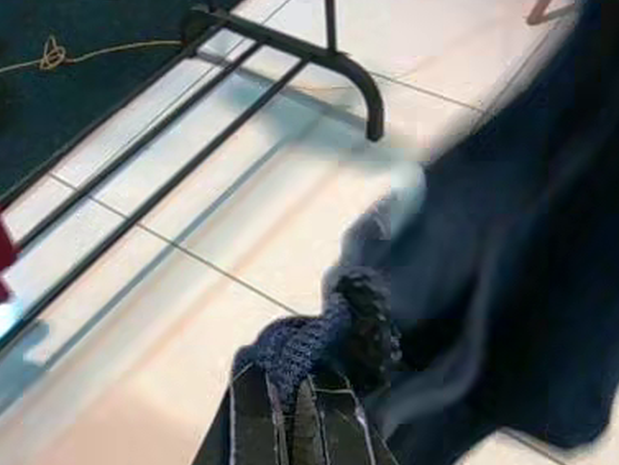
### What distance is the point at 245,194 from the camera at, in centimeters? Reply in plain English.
The camera sees the point at 245,194 at a depth of 118.5 cm.

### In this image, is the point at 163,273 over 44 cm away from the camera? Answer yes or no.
Yes

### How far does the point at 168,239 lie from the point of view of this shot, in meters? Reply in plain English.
In this image, the depth of the point at 168,239 is roughly 1.126 m.

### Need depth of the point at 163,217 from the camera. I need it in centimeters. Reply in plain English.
From where the picture was taken, the point at 163,217 is about 116.1 cm away.

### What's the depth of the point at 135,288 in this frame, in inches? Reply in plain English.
The z-distance from the camera to the point at 135,288 is 41.8 in.

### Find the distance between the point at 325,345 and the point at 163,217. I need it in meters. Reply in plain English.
Measured in 3D, the distance from the point at 325,345 to the point at 163,217 is 1.090 m.

